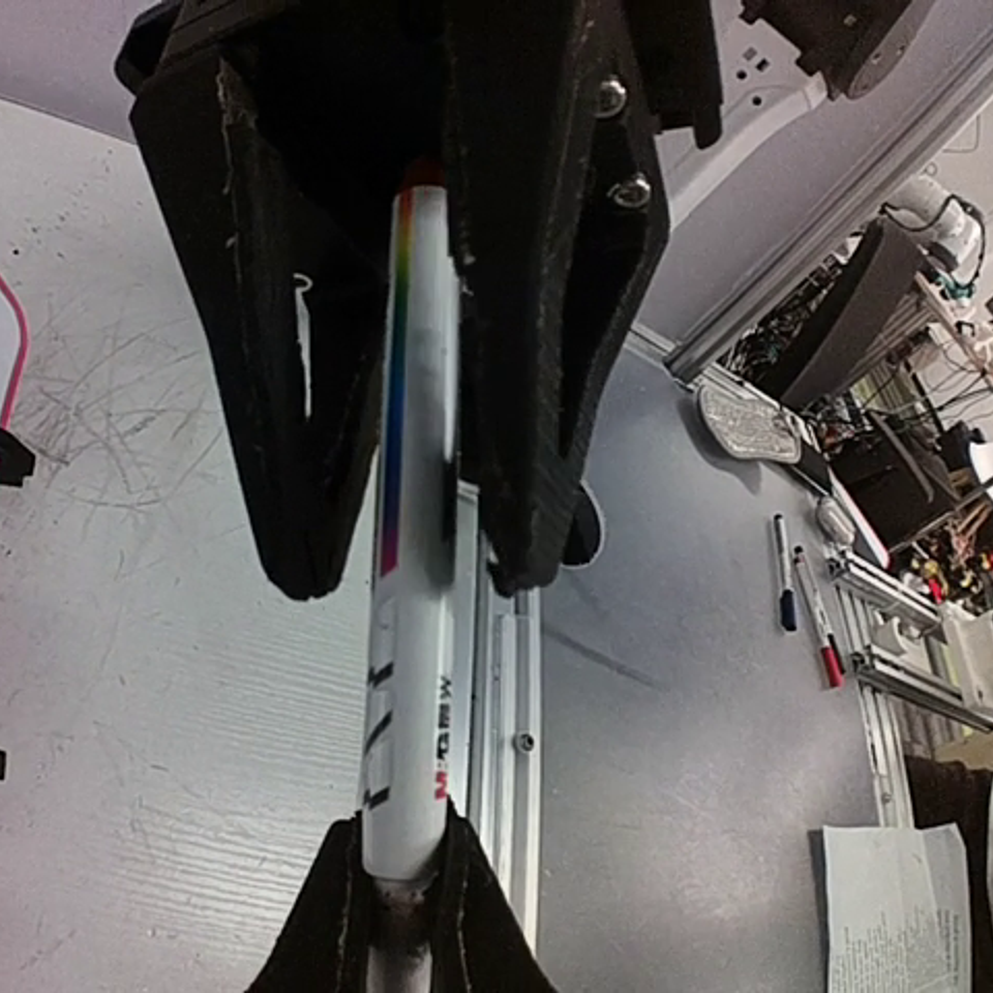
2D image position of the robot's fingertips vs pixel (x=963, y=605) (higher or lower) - lower
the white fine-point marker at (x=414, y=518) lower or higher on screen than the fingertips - higher
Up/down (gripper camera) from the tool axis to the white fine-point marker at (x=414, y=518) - up
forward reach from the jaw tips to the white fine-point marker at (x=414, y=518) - 1.4 cm
